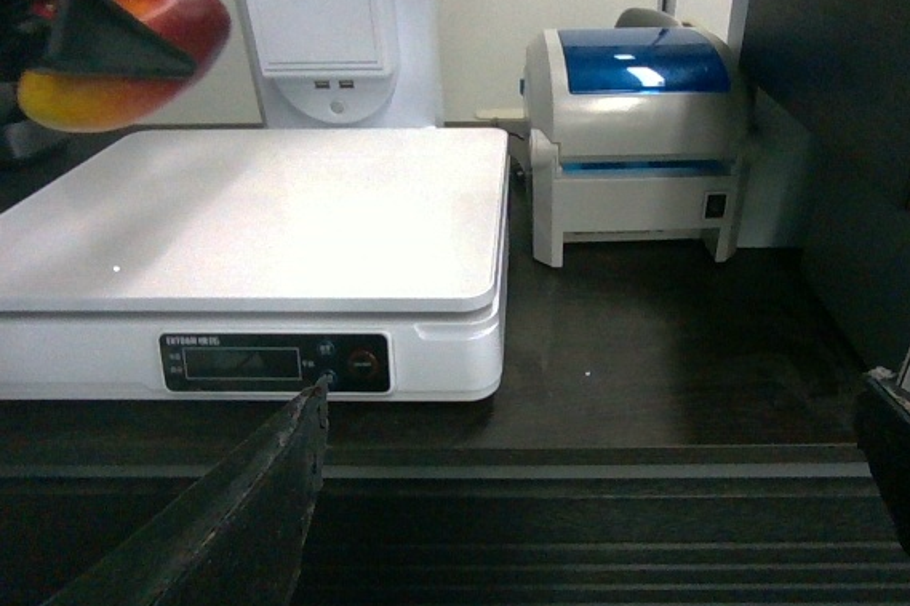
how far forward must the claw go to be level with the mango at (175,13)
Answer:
The gripper's remaining advance to be level with the mango at (175,13) is 11.1 in.
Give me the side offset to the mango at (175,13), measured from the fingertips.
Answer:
The lateral offset of the mango at (175,13) from the gripper fingertips is 7.8 in left.
